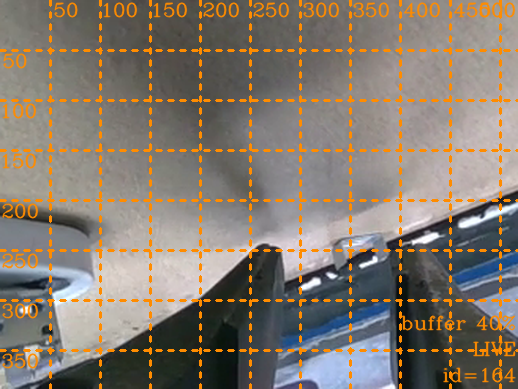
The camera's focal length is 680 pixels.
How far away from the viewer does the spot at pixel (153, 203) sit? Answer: 0.123 meters
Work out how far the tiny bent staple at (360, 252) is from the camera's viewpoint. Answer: 0.191 meters
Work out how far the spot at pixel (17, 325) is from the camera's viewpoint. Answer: 0.115 meters
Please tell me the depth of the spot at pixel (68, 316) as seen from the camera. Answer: 0.182 meters
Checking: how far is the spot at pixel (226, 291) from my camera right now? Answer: 0.111 meters
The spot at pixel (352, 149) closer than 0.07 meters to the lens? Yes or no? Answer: no
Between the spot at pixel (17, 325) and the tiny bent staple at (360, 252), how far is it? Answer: 0.100 meters
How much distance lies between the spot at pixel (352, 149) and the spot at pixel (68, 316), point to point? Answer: 0.097 meters
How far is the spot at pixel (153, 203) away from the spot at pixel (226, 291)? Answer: 0.022 meters
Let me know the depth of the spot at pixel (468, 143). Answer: 0.129 meters
